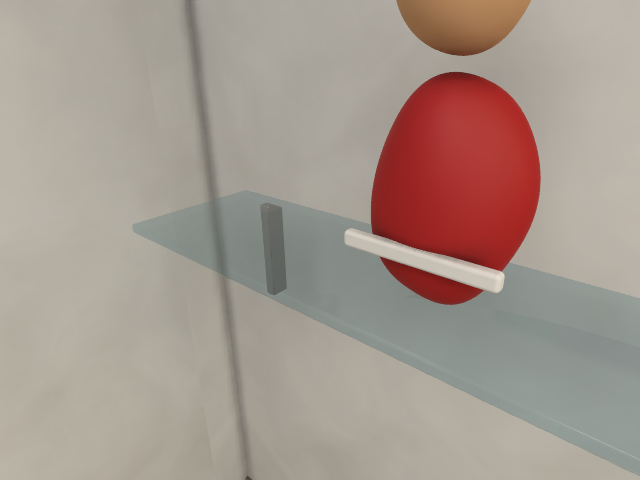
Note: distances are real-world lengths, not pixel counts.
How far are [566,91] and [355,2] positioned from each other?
15.87 inches

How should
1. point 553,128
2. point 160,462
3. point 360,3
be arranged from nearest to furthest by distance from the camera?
point 553,128 → point 360,3 → point 160,462

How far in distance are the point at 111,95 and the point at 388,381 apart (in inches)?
36.94

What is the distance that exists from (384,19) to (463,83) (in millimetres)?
444

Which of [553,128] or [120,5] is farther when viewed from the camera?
[120,5]

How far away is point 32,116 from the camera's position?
36.55 inches

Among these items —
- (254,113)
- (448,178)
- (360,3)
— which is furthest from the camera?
(254,113)

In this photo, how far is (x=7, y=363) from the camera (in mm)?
1011

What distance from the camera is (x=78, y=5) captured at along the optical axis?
941 mm

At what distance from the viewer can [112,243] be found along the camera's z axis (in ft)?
3.694

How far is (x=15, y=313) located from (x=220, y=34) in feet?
2.628

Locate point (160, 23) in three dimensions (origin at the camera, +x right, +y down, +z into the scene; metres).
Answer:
(-0.387, -0.526, 1.080)

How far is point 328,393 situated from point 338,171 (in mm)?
643

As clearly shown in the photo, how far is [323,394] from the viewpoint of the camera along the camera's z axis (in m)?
1.262

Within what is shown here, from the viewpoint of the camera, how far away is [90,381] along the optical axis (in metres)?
1.174

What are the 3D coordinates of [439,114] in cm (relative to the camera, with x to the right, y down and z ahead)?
(11.0, -11.6, 41.1)

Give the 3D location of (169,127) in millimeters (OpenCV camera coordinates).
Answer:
(-394, -295, 1164)

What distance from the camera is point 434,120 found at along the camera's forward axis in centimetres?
41.3

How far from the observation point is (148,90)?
3.603ft

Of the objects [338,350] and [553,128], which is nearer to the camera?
[553,128]

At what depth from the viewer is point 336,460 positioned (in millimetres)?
1323

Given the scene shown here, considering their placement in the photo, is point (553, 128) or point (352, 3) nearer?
point (553, 128)

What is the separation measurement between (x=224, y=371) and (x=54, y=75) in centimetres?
102.9
